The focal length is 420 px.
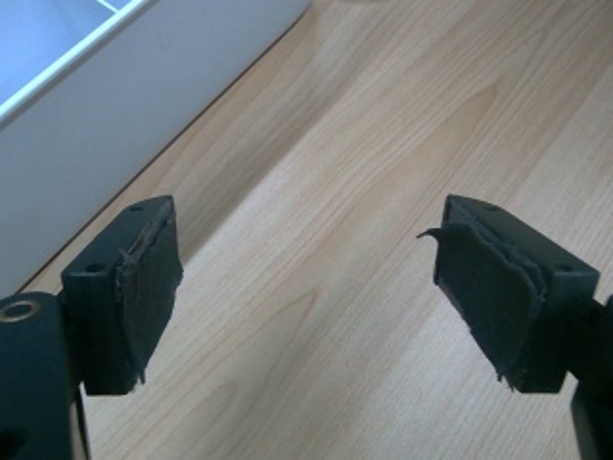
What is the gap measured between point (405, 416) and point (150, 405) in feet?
0.316

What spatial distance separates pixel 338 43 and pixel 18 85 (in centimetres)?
15.7

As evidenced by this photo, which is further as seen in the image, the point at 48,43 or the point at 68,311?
the point at 48,43

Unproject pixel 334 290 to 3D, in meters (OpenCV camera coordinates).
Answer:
(0.011, 0.025, 0.174)

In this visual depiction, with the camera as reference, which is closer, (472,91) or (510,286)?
(510,286)

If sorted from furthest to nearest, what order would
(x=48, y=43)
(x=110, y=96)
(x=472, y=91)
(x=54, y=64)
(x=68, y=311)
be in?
(x=472, y=91) > (x=48, y=43) > (x=110, y=96) > (x=54, y=64) > (x=68, y=311)

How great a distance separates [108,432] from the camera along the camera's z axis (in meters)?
0.148

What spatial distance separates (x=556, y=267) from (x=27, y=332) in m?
0.086

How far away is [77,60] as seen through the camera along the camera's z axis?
0.365 feet

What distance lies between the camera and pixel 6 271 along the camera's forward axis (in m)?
0.144

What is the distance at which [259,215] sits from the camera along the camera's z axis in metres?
0.183

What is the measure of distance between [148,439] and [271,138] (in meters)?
0.136

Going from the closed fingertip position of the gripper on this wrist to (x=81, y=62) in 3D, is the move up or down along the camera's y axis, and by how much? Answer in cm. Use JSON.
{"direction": "up", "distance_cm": 4.3}

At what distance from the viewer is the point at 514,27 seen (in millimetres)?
234

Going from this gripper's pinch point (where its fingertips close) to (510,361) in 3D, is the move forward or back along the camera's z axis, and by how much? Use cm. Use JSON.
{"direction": "back", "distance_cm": 2.8}

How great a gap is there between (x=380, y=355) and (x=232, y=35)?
0.145m

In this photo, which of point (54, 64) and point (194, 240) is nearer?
point (54, 64)

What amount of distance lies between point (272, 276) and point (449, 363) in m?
0.078

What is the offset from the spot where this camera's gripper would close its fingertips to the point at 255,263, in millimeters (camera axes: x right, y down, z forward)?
(-19, 19, 68)

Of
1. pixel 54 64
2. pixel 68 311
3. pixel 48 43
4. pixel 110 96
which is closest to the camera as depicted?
pixel 68 311

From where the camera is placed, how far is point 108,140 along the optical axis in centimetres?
14.6

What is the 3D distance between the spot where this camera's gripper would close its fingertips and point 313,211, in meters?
0.078

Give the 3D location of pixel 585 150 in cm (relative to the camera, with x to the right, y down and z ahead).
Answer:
(13.4, -3.8, 20.8)

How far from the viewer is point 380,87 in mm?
213

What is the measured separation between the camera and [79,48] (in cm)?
11.0

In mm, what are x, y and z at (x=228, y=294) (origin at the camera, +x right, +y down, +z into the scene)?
(-32, 26, 170)

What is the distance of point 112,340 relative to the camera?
70 millimetres
